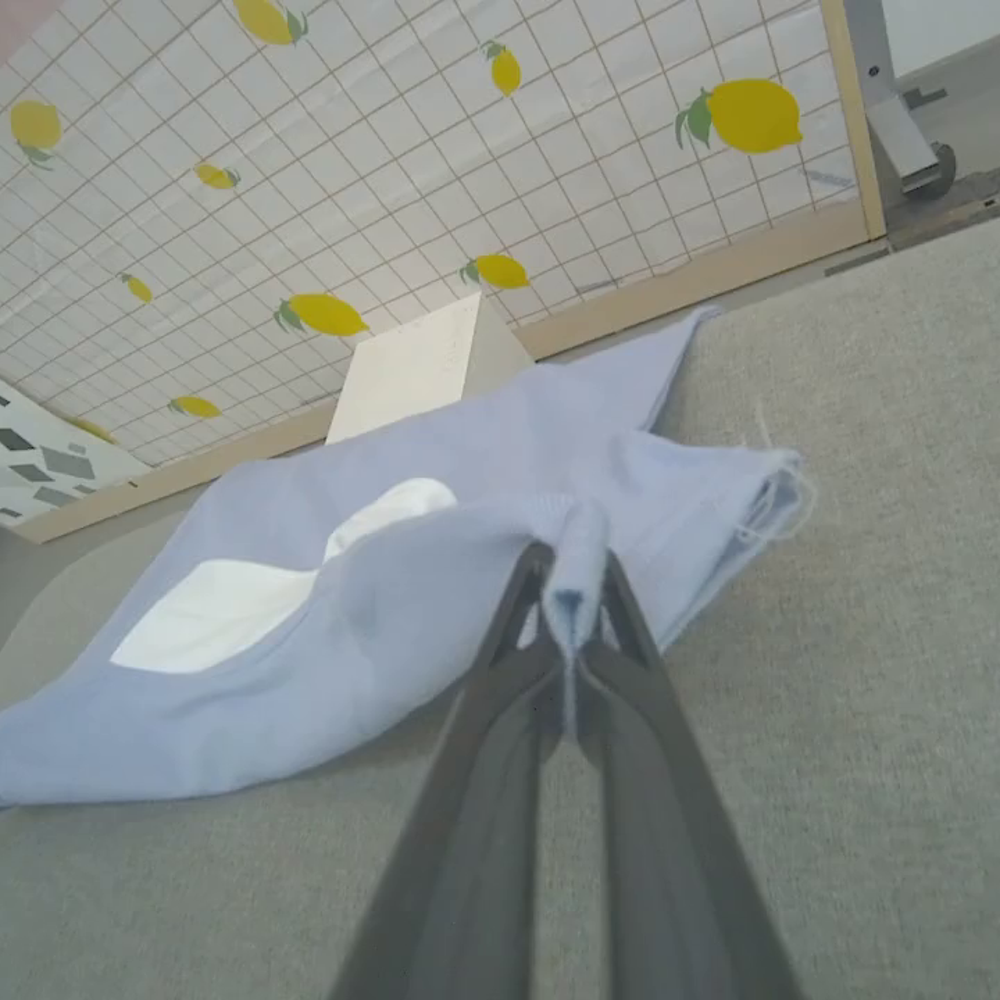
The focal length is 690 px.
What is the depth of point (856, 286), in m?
0.282
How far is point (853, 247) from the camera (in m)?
0.736
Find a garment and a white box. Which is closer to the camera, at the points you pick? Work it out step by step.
Garment: at (121, 734), depth ~ 30.9 cm
White box: at (449, 356), depth ~ 78.3 cm
Comparison: 30.9 < 78.3
Closer to the camera: garment
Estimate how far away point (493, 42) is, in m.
0.593
